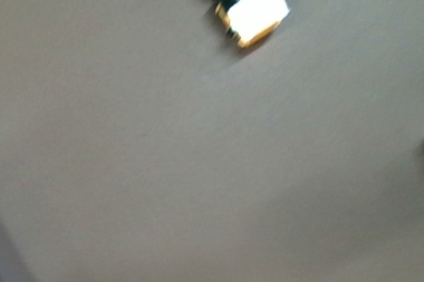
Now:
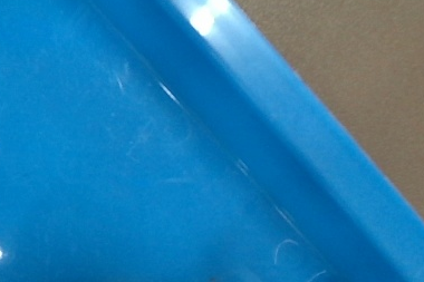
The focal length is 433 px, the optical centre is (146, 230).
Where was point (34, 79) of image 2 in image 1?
out of view
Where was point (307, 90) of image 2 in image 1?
out of view
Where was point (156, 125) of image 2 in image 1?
out of view
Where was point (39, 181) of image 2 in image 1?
out of view
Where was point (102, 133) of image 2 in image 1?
out of view
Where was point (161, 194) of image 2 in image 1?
out of view
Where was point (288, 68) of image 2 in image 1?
out of view
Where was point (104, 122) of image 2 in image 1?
out of view
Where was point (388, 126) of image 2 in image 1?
out of view
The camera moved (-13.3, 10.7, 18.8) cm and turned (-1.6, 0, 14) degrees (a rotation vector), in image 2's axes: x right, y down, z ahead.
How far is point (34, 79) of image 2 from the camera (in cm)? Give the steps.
In image 1: out of view, so can't triangulate
Depth by eye ≈ 14.7 cm
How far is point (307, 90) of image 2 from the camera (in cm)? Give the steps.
In image 1: out of view, so can't triangulate
Depth by eye ≈ 11.8 cm
